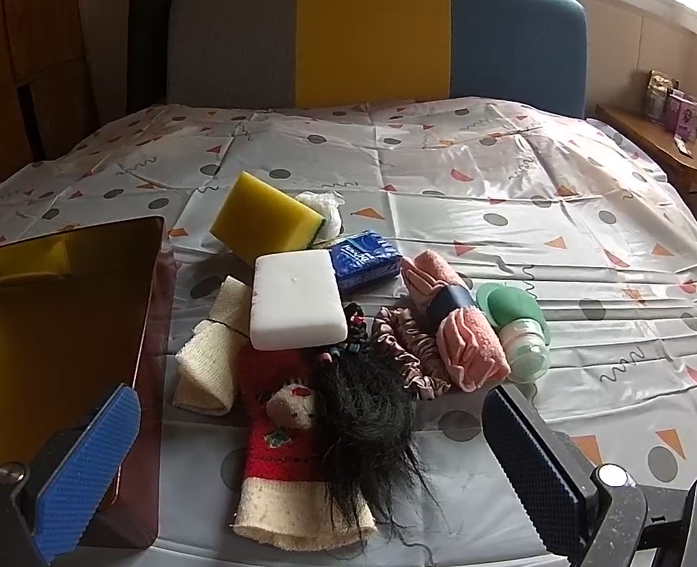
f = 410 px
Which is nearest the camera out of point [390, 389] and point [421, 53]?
Point [390, 389]
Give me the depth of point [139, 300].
326mm
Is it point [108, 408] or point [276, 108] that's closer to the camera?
Point [108, 408]
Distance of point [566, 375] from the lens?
286mm
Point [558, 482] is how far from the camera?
69mm
